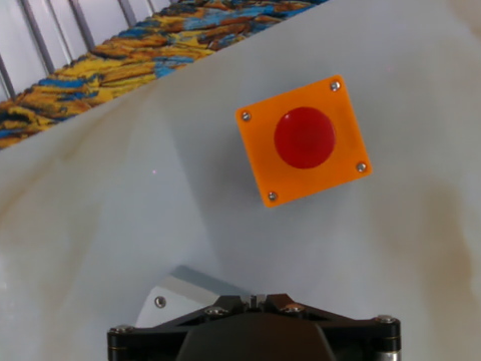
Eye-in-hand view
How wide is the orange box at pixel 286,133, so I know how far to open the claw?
about 7.7 centimeters
